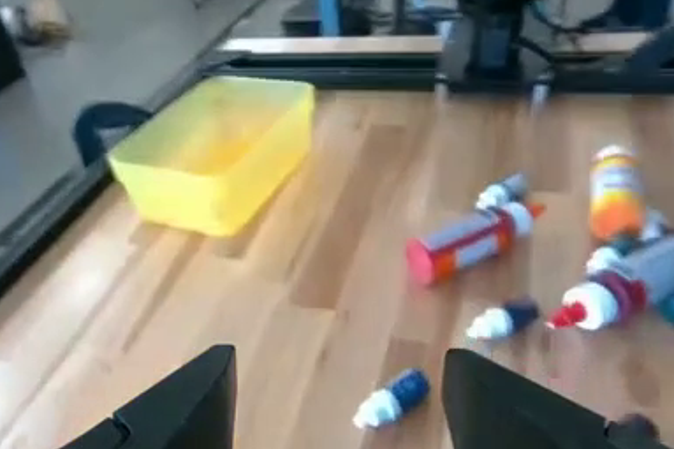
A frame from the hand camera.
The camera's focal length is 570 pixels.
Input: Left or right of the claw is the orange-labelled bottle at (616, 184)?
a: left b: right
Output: b
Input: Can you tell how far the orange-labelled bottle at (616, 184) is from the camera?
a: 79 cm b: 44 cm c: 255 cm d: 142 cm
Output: b
